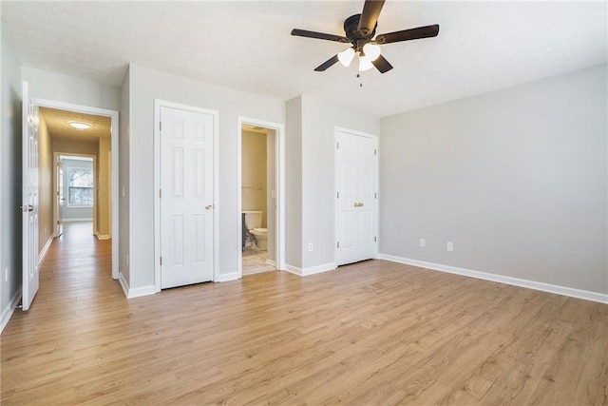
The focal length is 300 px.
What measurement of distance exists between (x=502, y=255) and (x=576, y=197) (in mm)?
996

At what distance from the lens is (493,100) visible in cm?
378

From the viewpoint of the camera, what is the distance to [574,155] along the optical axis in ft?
10.5

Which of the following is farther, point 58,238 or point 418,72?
point 58,238

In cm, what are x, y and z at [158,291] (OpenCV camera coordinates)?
(-158, 96, 324)

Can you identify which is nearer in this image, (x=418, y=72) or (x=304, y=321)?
(x=304, y=321)

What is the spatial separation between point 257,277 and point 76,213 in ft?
39.4

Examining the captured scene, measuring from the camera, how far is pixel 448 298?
10.3 ft

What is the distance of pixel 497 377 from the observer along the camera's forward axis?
1747 mm

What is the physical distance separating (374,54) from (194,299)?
277 centimetres

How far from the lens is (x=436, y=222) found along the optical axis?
14.5 ft

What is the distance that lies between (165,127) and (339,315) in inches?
105

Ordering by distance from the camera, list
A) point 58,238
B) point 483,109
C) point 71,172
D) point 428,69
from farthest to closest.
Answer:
point 71,172 > point 58,238 > point 483,109 > point 428,69

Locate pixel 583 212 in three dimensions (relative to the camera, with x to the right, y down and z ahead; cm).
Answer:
(295, 10, 315)

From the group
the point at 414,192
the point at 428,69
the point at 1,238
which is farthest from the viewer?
the point at 414,192

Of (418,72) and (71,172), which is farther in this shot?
(71,172)

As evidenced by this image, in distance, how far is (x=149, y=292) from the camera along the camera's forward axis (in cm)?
318

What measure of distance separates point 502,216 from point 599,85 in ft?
5.33

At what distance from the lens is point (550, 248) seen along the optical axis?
3.36 m

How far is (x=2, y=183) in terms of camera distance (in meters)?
2.38

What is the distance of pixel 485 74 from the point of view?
3.26 metres

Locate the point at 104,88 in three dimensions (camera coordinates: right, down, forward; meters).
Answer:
(-2.43, -1.38, 3.63)

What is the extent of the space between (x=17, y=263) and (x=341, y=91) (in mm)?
4035
